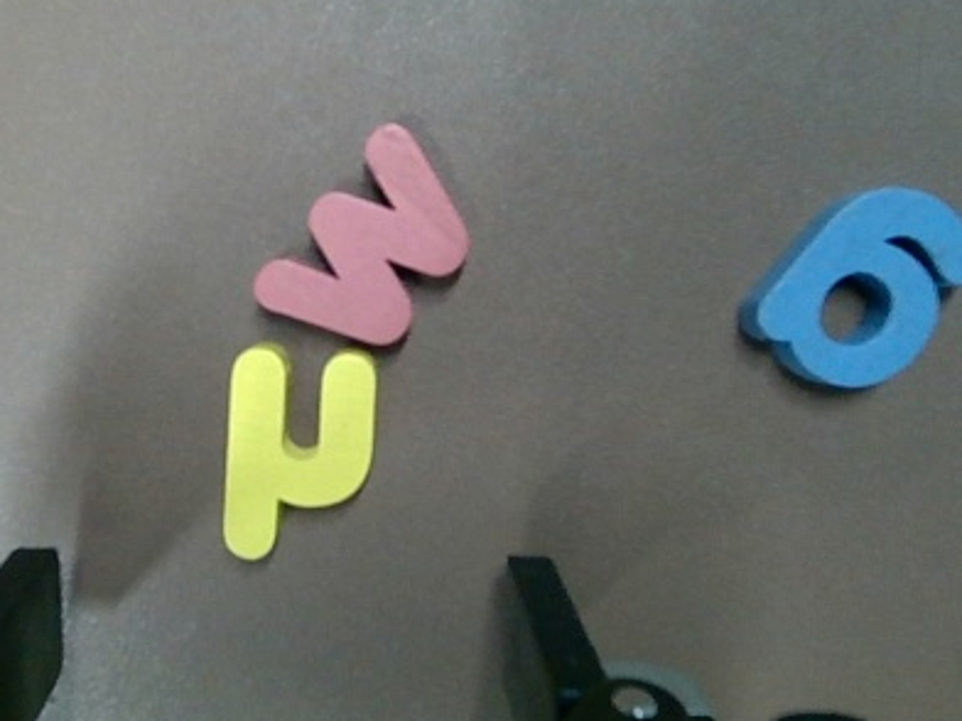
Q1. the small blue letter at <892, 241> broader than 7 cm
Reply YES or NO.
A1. NO

